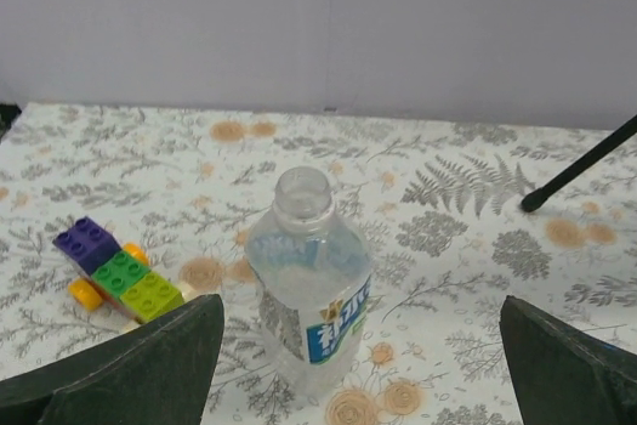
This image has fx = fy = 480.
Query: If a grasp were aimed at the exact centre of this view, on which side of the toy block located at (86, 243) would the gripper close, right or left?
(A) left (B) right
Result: (B) right
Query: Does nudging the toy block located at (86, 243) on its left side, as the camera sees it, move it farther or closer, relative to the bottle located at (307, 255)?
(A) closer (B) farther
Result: (A) closer
